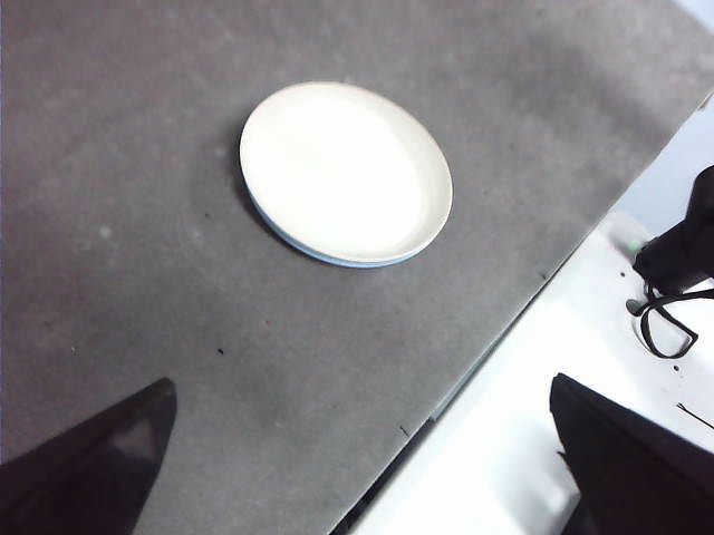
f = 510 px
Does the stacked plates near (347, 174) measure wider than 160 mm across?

Yes

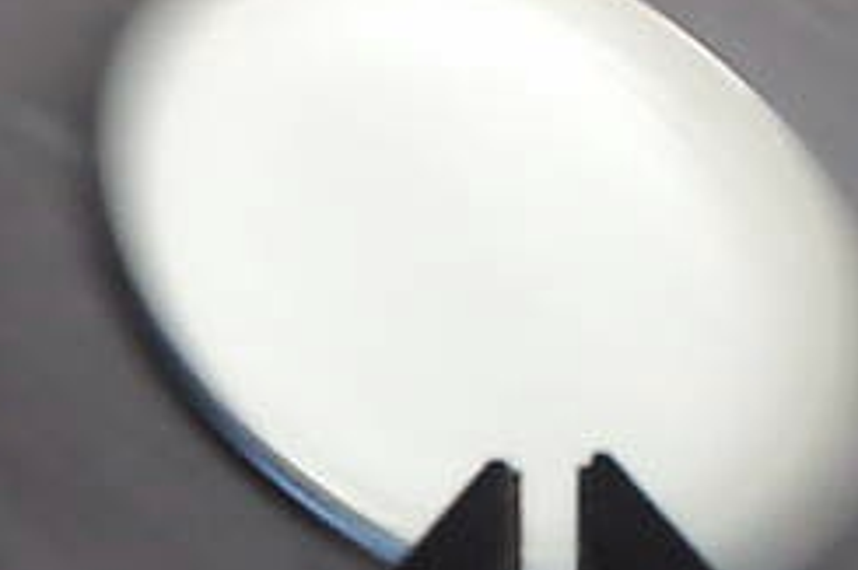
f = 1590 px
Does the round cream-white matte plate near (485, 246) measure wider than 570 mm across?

No

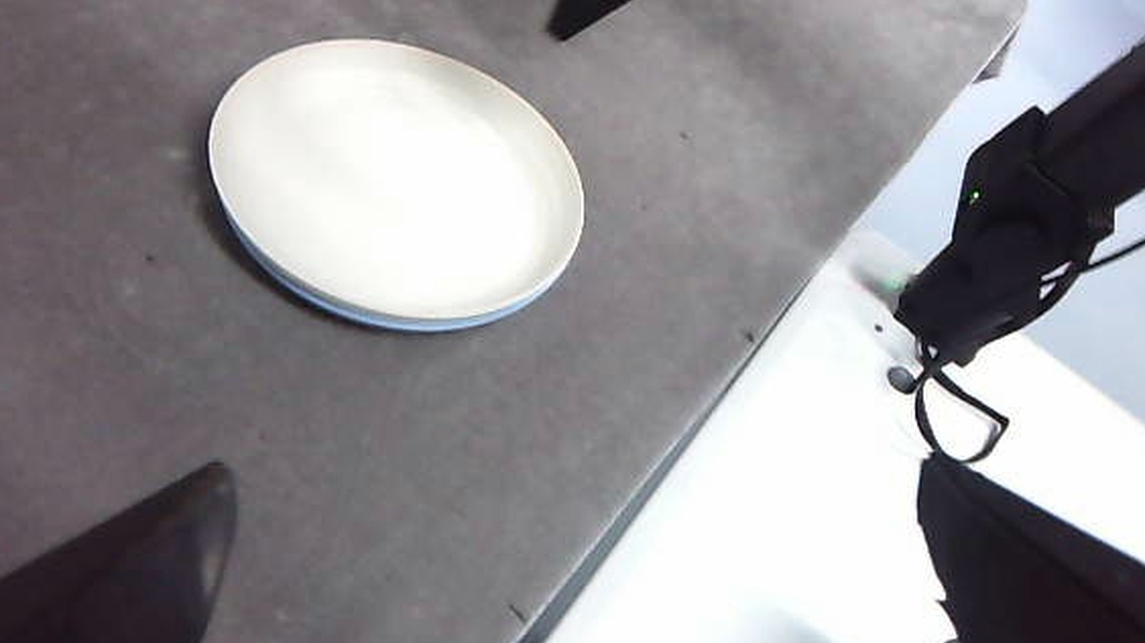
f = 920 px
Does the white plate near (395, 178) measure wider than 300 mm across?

No

